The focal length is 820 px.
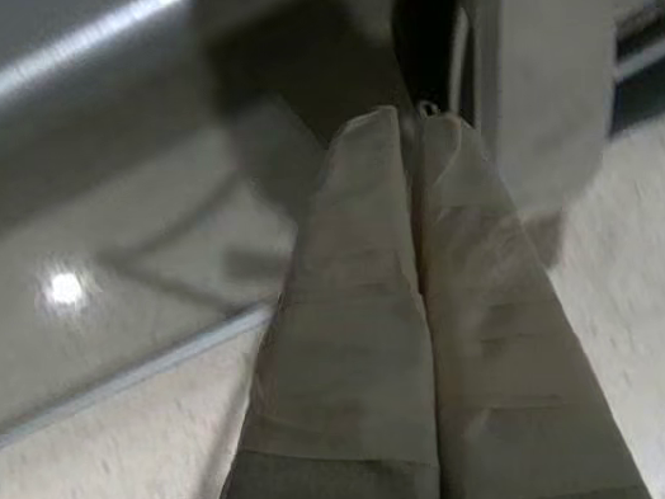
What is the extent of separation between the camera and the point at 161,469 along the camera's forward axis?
0.381 m

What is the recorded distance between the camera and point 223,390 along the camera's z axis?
0.378 meters

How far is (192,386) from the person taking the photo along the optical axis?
382mm

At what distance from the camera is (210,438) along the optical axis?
1.241 ft

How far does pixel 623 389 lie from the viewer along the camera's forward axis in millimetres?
347

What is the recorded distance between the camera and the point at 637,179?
354mm

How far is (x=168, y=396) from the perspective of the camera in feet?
1.258

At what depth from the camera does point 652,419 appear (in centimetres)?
34.3
